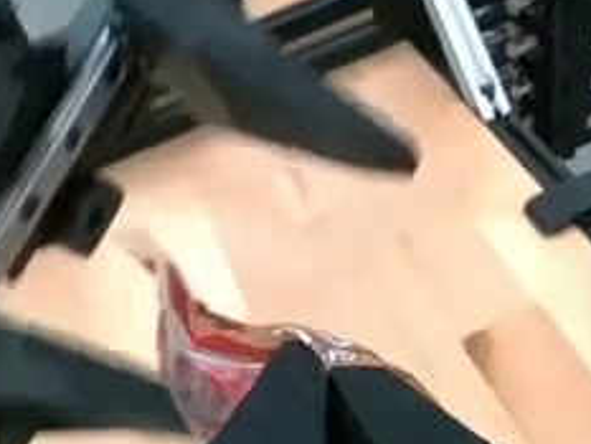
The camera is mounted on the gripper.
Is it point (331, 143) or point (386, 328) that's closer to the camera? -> point (331, 143)
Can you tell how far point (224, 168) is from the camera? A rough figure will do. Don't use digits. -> fifty-seven centimetres
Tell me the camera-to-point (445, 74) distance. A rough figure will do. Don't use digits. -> fifty-eight centimetres
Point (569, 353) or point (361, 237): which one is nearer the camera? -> point (569, 353)
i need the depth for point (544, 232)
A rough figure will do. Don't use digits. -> forty-seven centimetres
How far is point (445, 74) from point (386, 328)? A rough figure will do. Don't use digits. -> twenty-one centimetres
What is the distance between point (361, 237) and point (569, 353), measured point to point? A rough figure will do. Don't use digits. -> fourteen centimetres
